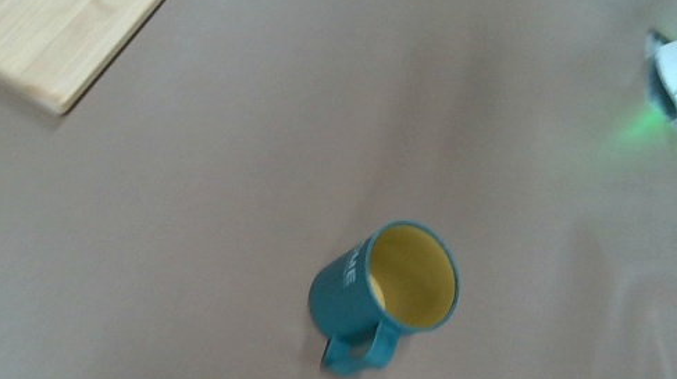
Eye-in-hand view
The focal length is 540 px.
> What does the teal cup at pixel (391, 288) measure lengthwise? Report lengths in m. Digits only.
0.114
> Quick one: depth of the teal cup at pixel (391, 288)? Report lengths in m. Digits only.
0.449
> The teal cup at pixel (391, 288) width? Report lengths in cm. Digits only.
7.5
